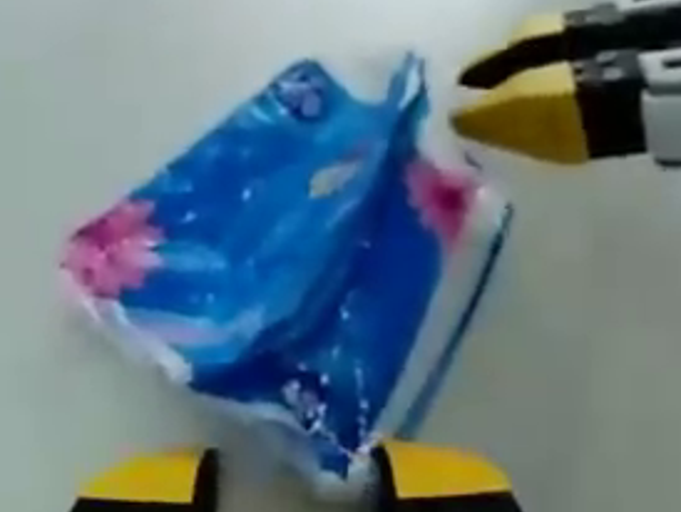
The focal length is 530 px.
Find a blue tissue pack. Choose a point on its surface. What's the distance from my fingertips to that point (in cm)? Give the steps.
Where the fingertips would meet: pixel (267, 428), depth ≈ 12.4 cm
Blue tissue pack: pixel (297, 269), depth ≈ 14.0 cm
Forward = object depth − fingertip depth = 14.0 − 12.4 = 1.6 cm
Right of the fingertips ≈ 0.8 cm
Down from the fingertips ≈ -3.9 cm
Total distance = √(forward² + right² + down²) = √(1.6² + 0.8² + (-3.9)²) = 4.3 cm
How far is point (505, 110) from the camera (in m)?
0.153
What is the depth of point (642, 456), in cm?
15.5
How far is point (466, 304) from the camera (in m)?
0.172
